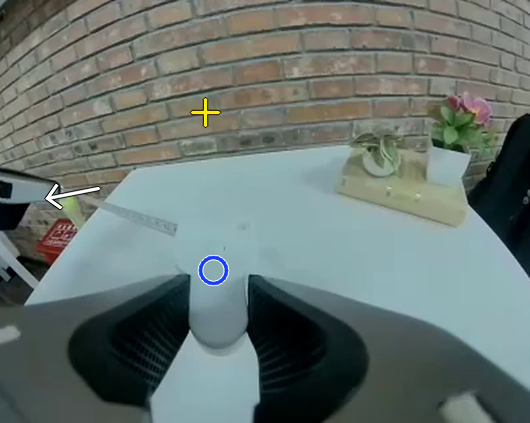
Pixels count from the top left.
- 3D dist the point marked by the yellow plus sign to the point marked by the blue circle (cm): 47.3
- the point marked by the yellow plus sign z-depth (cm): 46.7
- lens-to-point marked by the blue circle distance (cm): 11.1
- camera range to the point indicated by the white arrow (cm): 16.4
